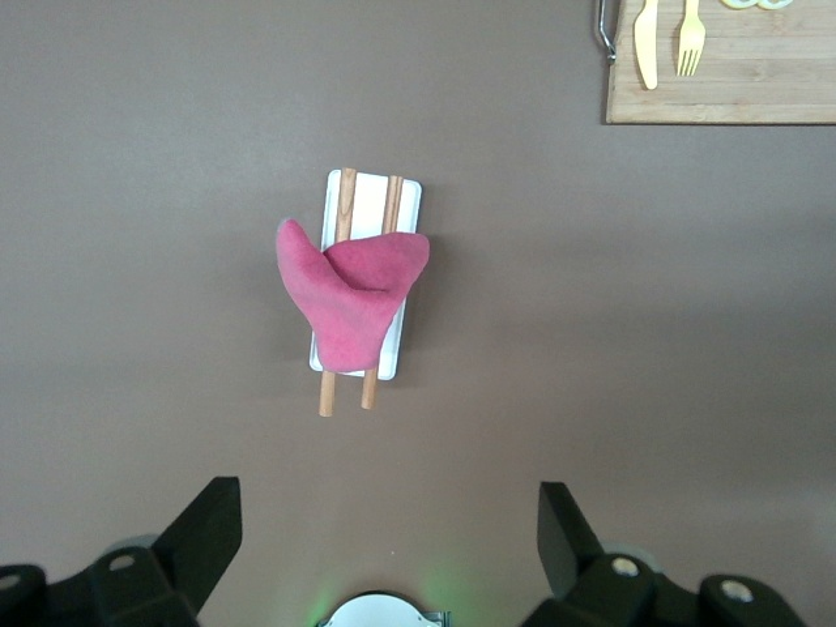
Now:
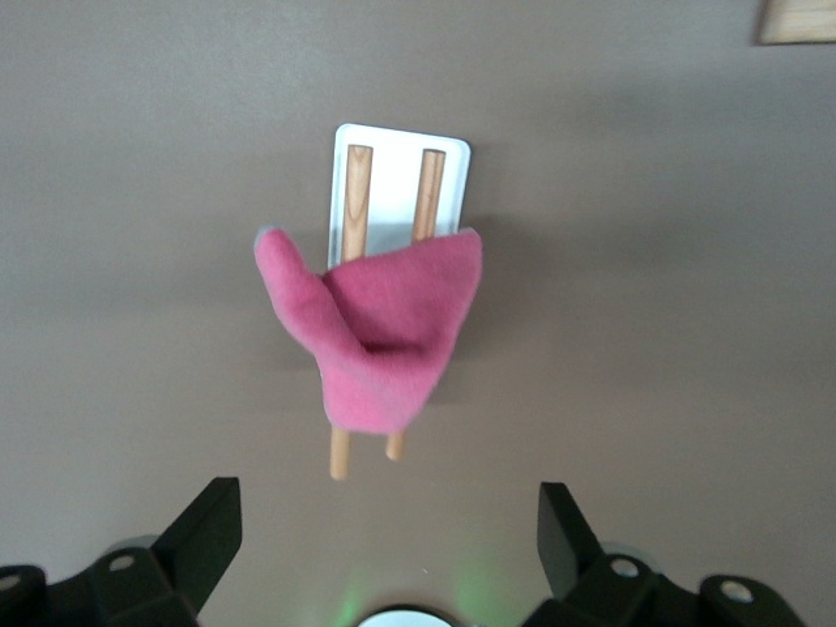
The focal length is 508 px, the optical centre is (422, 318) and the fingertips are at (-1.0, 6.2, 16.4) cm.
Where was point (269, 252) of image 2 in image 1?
[288, 232]
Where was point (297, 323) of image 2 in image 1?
[305, 275]
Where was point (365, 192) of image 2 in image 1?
[351, 198]
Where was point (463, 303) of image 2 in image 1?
[416, 268]
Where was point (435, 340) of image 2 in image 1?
[397, 286]
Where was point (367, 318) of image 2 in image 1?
[351, 276]
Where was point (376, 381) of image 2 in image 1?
[358, 307]
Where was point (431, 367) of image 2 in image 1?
[395, 300]
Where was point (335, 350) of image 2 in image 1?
[331, 288]
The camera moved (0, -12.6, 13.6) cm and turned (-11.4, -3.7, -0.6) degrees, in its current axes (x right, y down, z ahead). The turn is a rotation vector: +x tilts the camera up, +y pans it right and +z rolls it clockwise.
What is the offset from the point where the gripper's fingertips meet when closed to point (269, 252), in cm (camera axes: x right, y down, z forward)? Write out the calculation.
Same point in image 1: (288, 232)
Lens distortion: small
Corrected for the turn = (288, 232) rotated by (11.4, 3.7, 0.6) degrees = (318, 124)
Parallax in y = 124 − 252 = -128 px
Pixels from centre = 124 − 318 = -194 px
Depth = (focal length × move down − pixels from centre × move ahead) / parallax = (508 × (-12.6) − (-194) × 13.6) / (-128) = (-6400.8 − (-2638.4)) / (-128) = -3762.4 / (-128) = 29.4 cm
Right of the camera = (x − centre x) × depth / focal length = (269 − 422) × 29.4 / 508 = -8.9 cm
Down from the camera = (y − centre y) × depth / focal length = (252 − 318) × 29.4 / 508 = -3.8 cm
From the fingertips = (right, down, depth) − fingertips = (-8.9, -3.8, 29.4) − (-1.0, 6.2, 16.4) = (-7.9, -10.0, 13.0) cm
Between the fingers? no
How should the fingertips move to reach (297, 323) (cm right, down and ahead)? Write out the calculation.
Same point in image 1: (305, 275)
Lens distortion: small
Corrected for the turn = (305, 275) rotated by (11.4, 3.7, 0.6) degrees = (336, 170)
Parallax in y = 170 − 323 = -153 px
Pixels from centre = 170 − 318 = -148 px
Depth = (focal length × move down − pixels from centre × move ahead) / parallax = (508 × (-12.6) − (-148) × 13.6) / (-153) = (-6400.8 − (-2012.8)) / (-153) = -4388 / (-153) = 28.7 cm
Right of the camera = (x − centre x) × depth / focal length = (297 − 422) × 28.7 / 508 = -7.1 cm
Down from the camera = (y − centre y) × depth / focal length = (323 − 318) × 28.7 / 508 = 0.3 cm
From the fingertips = (right, down, depth) − fingertips = (-7.1, 0.3, 28.7) − (-1.0, 6.2, 16.4) = (-6.1, -5.9, 12.3) cm
Between the fingers? no
